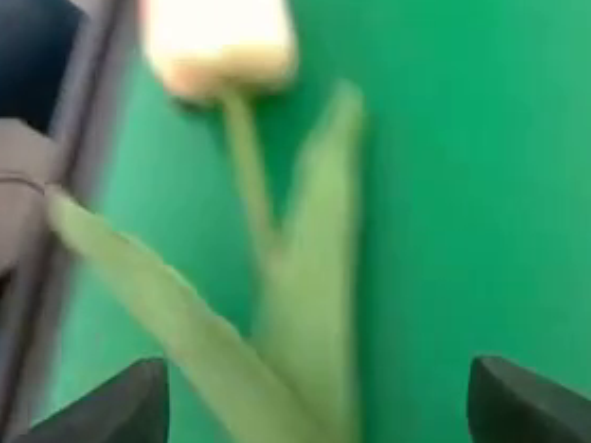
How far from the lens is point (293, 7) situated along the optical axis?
18.1 cm

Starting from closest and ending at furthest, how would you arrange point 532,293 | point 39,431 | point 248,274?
point 39,431, point 532,293, point 248,274

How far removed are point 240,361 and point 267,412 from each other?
1.3 cm

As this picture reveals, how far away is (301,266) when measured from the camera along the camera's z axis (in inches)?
5.78

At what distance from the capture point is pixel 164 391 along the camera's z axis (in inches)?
3.60

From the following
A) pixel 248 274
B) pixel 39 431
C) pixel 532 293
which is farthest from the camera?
pixel 248 274

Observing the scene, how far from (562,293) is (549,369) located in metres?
0.014

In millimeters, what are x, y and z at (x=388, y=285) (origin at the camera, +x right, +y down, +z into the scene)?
(19, 13, 140)

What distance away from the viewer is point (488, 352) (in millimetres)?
128

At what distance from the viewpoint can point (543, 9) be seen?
0.152m

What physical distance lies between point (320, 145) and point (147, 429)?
0.090 metres

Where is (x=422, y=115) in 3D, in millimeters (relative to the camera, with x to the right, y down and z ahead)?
(28, -23, 153)

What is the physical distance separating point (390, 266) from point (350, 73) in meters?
0.050

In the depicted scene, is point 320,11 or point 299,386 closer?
point 299,386

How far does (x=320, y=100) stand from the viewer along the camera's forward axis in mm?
166

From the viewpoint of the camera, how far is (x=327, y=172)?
0.503 ft

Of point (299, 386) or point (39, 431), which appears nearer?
point (39, 431)

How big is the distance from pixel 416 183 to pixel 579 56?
0.041 meters

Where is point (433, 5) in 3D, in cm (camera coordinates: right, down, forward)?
(3.2, -5.0, 16.4)

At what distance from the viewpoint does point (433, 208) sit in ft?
0.471

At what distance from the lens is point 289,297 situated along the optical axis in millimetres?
145
